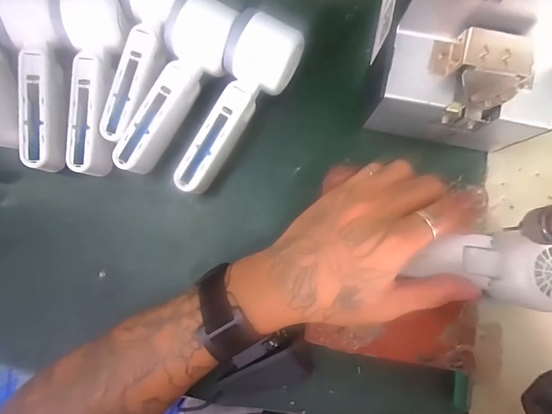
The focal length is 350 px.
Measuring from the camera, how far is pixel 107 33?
30.1cm

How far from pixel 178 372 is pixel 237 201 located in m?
0.158

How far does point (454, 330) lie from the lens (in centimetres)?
27.5

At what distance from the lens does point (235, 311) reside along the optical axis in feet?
0.774

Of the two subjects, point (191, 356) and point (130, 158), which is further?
point (130, 158)

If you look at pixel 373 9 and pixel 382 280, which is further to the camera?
pixel 373 9

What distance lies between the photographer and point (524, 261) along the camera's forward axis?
251 mm

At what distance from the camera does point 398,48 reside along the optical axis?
254mm

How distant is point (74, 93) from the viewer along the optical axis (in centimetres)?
29.3

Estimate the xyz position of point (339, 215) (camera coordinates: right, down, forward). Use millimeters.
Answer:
(43, 5, 238)

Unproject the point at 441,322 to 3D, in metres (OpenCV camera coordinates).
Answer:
(0.130, 0.090, 0.276)

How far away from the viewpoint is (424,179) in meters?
0.242

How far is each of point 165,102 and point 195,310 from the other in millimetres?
170

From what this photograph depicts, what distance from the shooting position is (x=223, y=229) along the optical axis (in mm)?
334

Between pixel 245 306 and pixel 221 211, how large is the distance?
119 mm

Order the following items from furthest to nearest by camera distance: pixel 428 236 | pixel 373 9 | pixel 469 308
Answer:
pixel 373 9
pixel 469 308
pixel 428 236

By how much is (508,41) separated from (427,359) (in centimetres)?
23.3

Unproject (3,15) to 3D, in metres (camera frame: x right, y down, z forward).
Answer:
(-0.223, -0.157, 0.282)

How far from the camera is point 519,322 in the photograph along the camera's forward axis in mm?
305

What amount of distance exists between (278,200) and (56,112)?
0.721ft

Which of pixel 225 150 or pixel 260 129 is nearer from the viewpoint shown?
pixel 225 150

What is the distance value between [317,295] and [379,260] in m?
0.046

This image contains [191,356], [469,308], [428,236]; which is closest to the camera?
[428,236]
